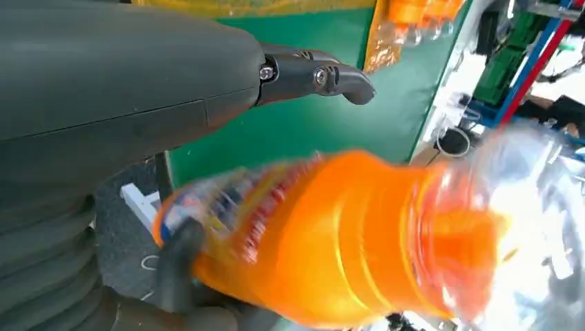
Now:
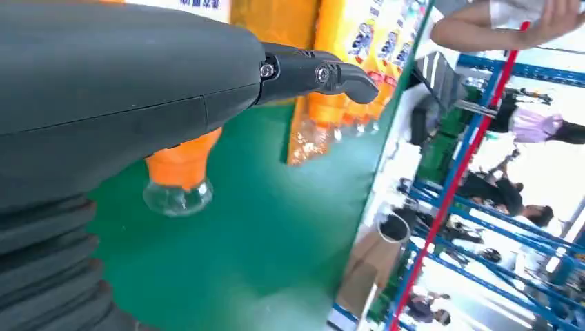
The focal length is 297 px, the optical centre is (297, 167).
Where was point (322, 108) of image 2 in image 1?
[404, 8]
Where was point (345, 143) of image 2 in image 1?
[413, 51]
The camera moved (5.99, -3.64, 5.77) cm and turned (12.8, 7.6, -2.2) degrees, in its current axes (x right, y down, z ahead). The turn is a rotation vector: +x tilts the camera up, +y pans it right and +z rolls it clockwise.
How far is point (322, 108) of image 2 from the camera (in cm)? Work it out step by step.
In image 1: (404, 8)
Lens distortion: small
Corrected for the turn = (404, 8) rotated by (-12.8, -7.6, 2.2) degrees = (358, 92)
Parallax in x = 358 − 322 = 36 px
Pixels from centre = 358 − 297 = 61 px
Depth = (focal length × move right − pixels from centre × move ahead) ÷ parallax = (297 × 5.99 − 61 × 5.77) ÷ 36 = (1779.03 − 351.97) ÷ 36 = 1427.06 ÷ 36 = 39.6 cm
